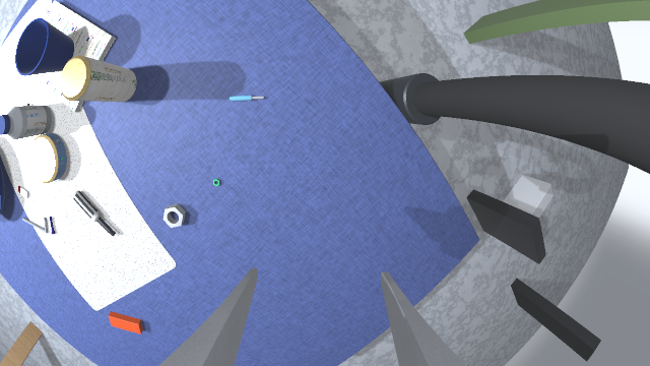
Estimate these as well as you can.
For the fingertips to be even with the can at (96, 80), the arm must advance 0.117 m.
The off-center distance of the can at (96, 80) from the gripper centerline is 0.258 m left.
The approach depth from the fingertips to the nut at (171, 219) is about 0.234 m.
The sideways and vertical offset from the gripper's axis to the plug at (244, 98) is 0.113 m left and 0.106 m up.
The left-right offset of the nut at (171, 219) with respect to the end effector is 0.245 m left.
As shown by the wrist cam, the gripper reaches the can at (96, 80) in aim by moving up.
Seen from the wrist camera, the screwdriver is offset from the fingertips by 0.392 m left.
